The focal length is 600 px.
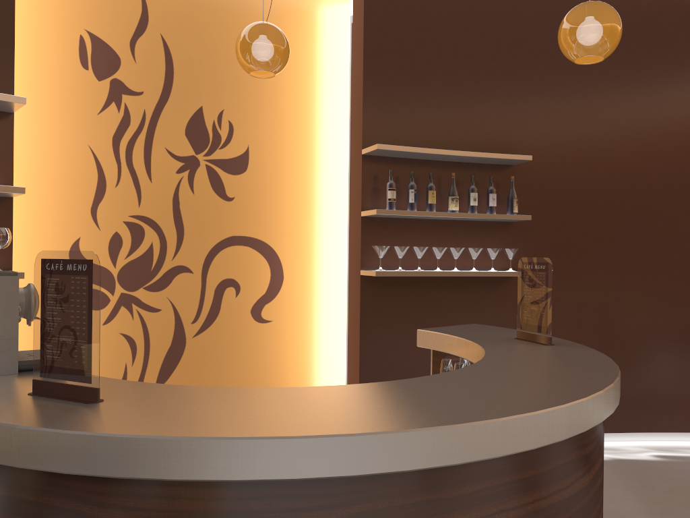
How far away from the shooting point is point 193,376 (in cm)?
445

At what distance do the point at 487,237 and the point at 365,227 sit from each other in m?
1.02

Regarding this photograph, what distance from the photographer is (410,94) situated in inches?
175

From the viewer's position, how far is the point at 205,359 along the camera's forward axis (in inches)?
177

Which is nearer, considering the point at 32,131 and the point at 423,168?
the point at 32,131

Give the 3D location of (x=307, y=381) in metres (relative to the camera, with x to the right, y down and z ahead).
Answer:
(-0.31, 1.01, 4.95)

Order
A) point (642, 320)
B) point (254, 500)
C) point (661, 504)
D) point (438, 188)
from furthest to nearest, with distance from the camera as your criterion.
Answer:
1. point (642, 320)
2. point (438, 188)
3. point (661, 504)
4. point (254, 500)

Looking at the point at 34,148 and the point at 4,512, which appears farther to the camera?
the point at 34,148

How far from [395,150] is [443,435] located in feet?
9.63

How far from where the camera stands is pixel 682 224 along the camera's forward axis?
4883 millimetres

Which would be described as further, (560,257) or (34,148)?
(560,257)

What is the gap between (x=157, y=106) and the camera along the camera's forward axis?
4299mm

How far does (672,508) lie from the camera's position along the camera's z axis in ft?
11.9

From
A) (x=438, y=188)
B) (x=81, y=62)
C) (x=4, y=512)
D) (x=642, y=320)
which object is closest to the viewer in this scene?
(x=4, y=512)

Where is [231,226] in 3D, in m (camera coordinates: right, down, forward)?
(-0.87, -0.25, 4.60)

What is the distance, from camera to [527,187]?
15.5 feet

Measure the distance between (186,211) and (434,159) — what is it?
189 centimetres

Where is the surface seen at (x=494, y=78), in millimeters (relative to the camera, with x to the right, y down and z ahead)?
(1163, -1404, 4656)

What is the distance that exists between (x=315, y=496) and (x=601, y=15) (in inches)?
101

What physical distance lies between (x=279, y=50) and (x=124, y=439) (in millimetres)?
2388

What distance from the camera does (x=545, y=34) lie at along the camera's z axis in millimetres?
4751

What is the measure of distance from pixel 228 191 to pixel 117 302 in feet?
3.77

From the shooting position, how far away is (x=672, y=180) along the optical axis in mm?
4879
